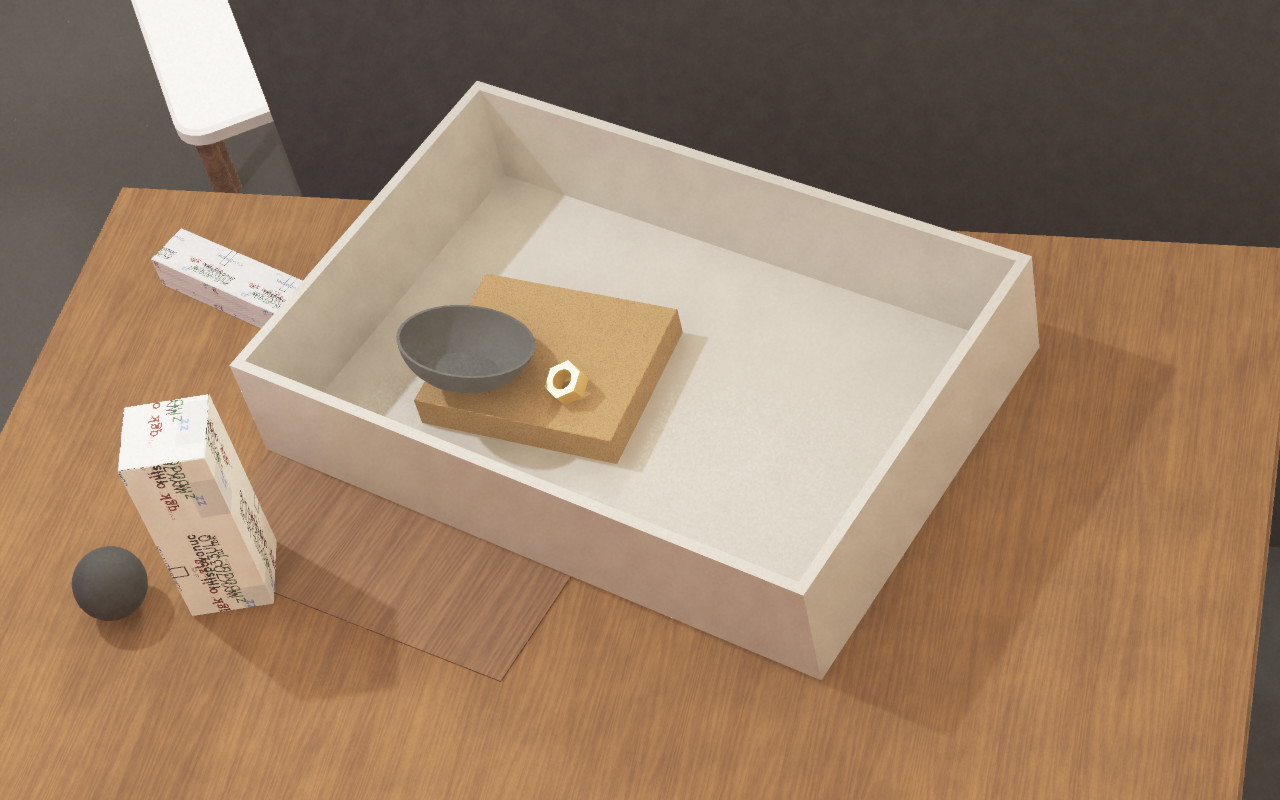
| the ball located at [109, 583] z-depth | 2.3 metres |
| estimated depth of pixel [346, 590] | 2.3 metres |
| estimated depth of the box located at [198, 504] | 2.2 metres |
